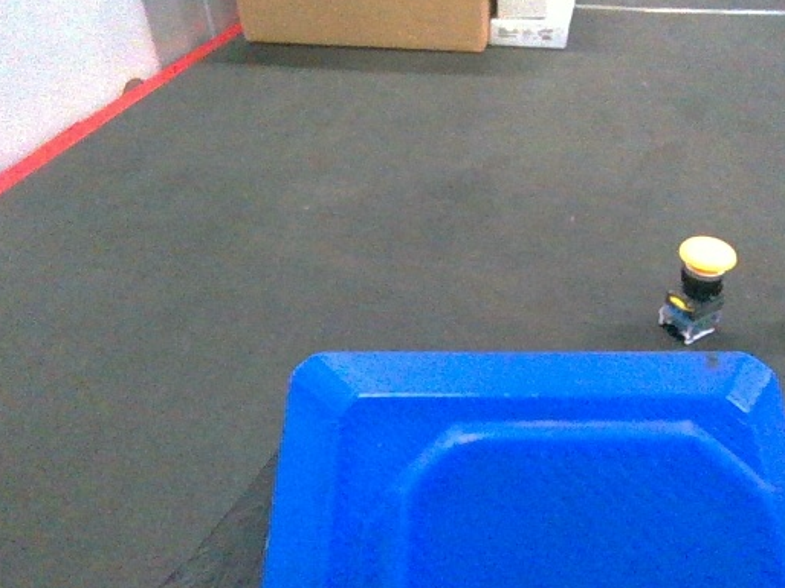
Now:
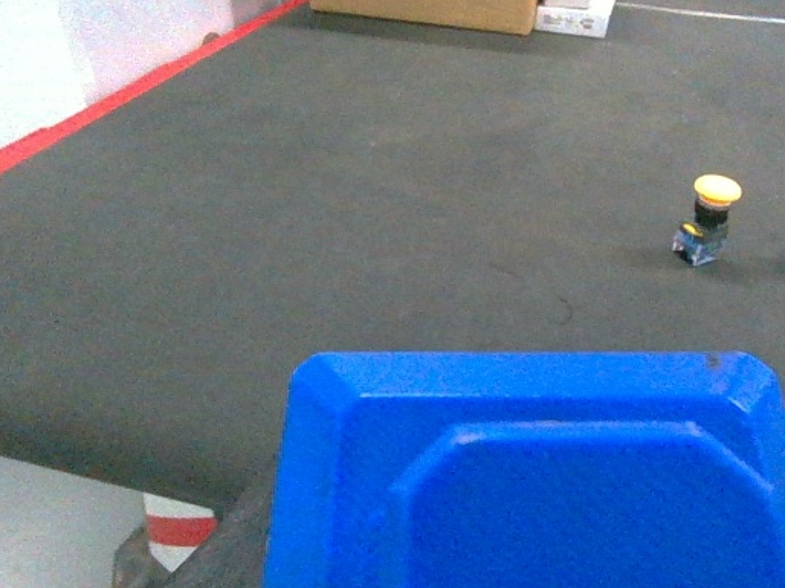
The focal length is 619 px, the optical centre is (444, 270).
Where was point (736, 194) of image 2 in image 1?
[730, 263]
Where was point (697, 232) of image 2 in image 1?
[686, 307]
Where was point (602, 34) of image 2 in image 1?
[563, 44]
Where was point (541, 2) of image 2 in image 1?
[494, 15]
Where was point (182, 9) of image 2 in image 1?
[93, 58]
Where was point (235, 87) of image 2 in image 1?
[154, 145]
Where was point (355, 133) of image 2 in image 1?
[287, 194]
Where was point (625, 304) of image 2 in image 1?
hidden
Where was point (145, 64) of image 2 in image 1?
[53, 125]
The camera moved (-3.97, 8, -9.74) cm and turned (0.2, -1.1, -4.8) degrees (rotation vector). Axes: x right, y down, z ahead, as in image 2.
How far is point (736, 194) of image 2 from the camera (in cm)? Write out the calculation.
Same point in image 1: (730, 263)
Lens distortion: small
With the camera's turn undone = (730, 263) rotated by (-0.2, 1.1, 4.8) degrees = (744, 290)
Disparity in y = 290 − 194 = 96 px
Pixels from centre = 290 − 270 = 20 px
Depth = (focal length × move down − pixels from centre × move ahead) / disparity = (619 × 8 − 20 × (-9.74)) / 96 = (4952 − (-194.8)) / 96 = 5146.8 / 96 = 53.6 cm
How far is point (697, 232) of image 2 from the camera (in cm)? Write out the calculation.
Same point in image 1: (686, 307)
Lens distortion: small
With the camera's turn undone = (686, 307) rotated by (-0.2, 1.1, 4.8) degrees = (696, 330)
Disparity in y = 330 − 232 = 98 px
Pixels from centre = 330 − 270 = 60 px
Depth = (focal length × move down − pixels from centre × move ahead) / disparity = (619 × 8 − 60 × (-9.74)) / 98 = (4952 − (-584.4)) / 98 = 5536.4 / 98 = 56.5 cm
